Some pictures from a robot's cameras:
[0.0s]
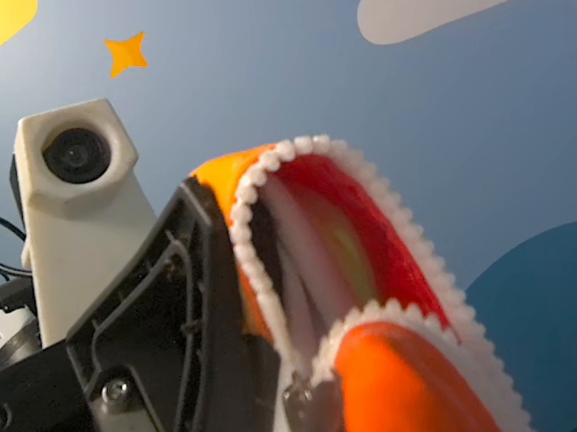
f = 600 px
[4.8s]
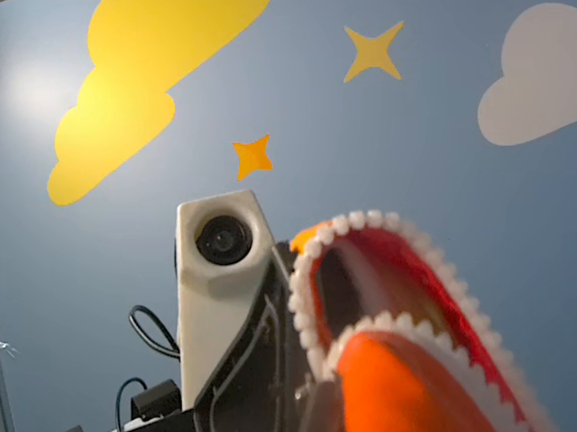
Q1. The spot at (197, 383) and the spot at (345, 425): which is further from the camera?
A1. Ranking the spot at (197, 383) and the spot at (345, 425) by depth, the farther comes out as the spot at (197, 383).

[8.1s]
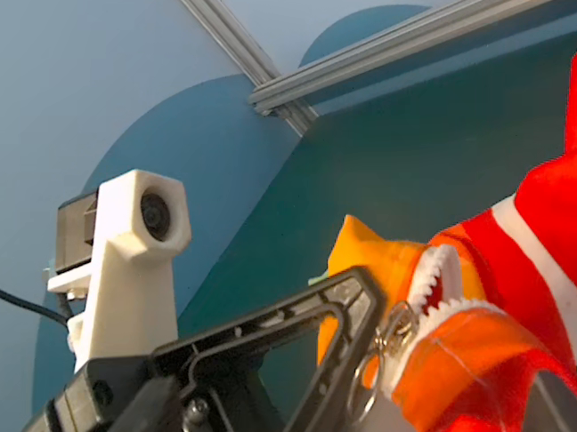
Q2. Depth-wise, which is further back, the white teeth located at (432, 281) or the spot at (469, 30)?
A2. From the camera's viewpoint, the farther of the white teeth located at (432, 281) and the spot at (469, 30) is the spot at (469, 30).

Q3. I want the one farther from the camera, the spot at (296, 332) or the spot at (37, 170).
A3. Of the pair the spot at (296, 332) and the spot at (37, 170), the one farther out is the spot at (37, 170).

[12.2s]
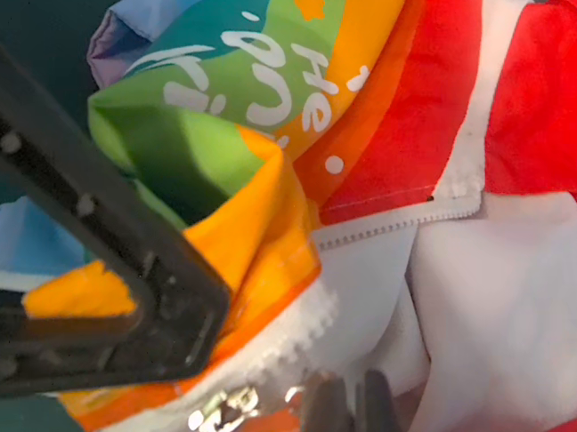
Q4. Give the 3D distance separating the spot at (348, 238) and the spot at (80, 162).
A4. Straight-line distance, the spot at (348, 238) to the spot at (80, 162): 17.8 centimeters.

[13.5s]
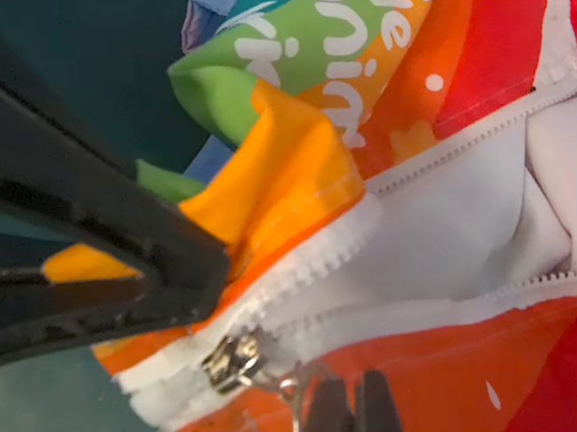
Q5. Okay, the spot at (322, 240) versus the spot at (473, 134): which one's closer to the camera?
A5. Of the spot at (322, 240) and the spot at (473, 134), the shallower in depth is the spot at (322, 240).

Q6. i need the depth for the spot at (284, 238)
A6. The distance from the camera to the spot at (284, 238) comes out to 12.6 centimeters.

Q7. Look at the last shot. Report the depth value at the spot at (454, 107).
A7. Measured from the camera, the spot at (454, 107) is 25.9 centimeters away.

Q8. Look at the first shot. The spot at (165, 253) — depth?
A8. The distance from the camera to the spot at (165, 253) is 14.9 centimeters.

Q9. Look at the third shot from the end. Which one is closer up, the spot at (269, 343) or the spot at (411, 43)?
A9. Checking the spot at (269, 343) against the spot at (411, 43), the one with less depth is the spot at (269, 343).

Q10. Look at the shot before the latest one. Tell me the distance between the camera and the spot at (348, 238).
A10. Along the camera's viewing axis, the spot at (348, 238) is 26.1 centimeters out.

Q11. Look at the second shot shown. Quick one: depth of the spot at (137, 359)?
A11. By my estimate, the spot at (137, 359) is 81.3 centimeters from the camera.

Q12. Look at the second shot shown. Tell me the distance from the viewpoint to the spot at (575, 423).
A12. The distance from the camera to the spot at (575, 423) comes out to 77.5 centimeters.

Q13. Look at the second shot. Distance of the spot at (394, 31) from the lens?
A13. The spot at (394, 31) has a depth from the camera of 79.8 centimeters.

